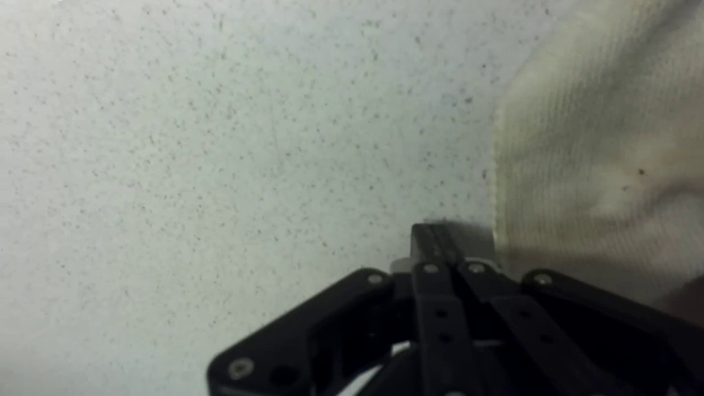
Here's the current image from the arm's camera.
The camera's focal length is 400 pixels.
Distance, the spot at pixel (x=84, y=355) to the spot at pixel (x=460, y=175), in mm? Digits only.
300
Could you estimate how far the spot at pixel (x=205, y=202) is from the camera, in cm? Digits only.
21.0
